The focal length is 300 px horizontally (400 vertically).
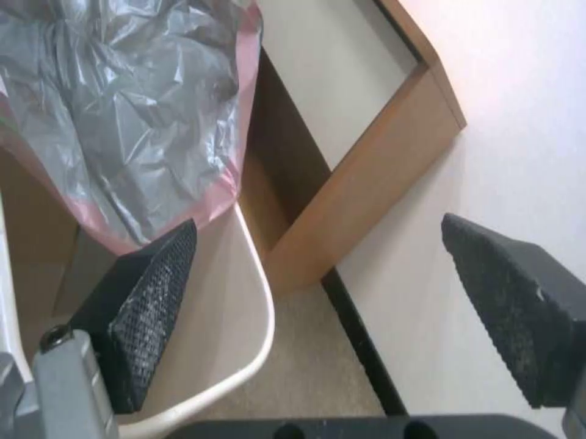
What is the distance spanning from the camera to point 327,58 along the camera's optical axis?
1.370 feet

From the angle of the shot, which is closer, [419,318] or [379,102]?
[379,102]

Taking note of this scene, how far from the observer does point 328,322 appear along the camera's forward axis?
741 mm

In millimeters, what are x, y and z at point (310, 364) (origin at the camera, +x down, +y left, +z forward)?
(236, -36, 634)

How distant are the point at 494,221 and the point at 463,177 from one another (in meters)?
0.09

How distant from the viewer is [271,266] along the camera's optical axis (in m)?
0.50

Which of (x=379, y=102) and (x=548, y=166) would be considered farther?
(x=548, y=166)

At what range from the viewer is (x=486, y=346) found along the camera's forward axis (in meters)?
0.60

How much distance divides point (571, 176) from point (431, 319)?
324 mm

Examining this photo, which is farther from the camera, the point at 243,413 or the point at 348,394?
the point at 348,394

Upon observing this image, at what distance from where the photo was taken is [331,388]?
25.34 inches

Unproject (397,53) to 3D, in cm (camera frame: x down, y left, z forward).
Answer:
(-15.1, -12.7, 36.2)

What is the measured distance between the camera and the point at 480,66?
0.59 metres

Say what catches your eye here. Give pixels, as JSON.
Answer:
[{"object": "bin", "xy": [257, 342]}]

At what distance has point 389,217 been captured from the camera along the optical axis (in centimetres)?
70.8

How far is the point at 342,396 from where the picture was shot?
0.65m

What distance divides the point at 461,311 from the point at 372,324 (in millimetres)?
203

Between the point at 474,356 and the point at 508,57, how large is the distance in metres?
0.45
